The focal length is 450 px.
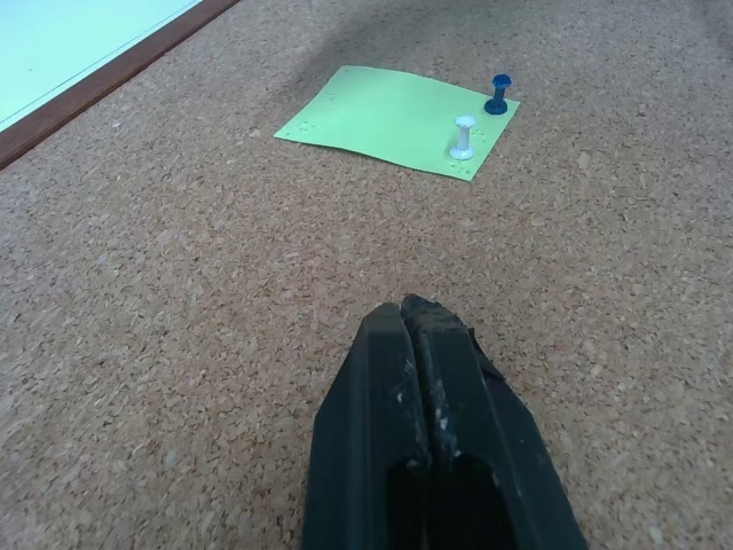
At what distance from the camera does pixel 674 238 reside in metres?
0.12

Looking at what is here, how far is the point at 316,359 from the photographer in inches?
4.08

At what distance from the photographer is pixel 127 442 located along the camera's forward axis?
94mm

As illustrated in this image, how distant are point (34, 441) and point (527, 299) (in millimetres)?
116

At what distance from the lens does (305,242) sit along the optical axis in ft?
0.41

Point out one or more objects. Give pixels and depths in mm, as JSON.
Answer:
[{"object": "blue pushpin", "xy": [498, 93], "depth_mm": 157}, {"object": "white pushpin", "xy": [463, 135], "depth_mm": 141}]

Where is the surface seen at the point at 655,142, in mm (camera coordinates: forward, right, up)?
(143, 93, 45)

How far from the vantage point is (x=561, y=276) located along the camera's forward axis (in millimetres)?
113

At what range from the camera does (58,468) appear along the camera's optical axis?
9.2 cm

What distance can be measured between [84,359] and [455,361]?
3.58 inches

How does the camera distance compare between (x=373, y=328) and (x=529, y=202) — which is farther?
(x=529, y=202)

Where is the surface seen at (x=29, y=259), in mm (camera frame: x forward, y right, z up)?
(130, -99, 6)

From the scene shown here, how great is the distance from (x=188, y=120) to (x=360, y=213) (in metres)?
0.09

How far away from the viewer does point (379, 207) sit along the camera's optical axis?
0.436 feet

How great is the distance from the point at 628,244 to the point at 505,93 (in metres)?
0.08

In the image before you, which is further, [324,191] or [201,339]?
[324,191]

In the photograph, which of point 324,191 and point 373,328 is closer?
point 373,328

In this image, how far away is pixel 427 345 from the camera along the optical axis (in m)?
0.07
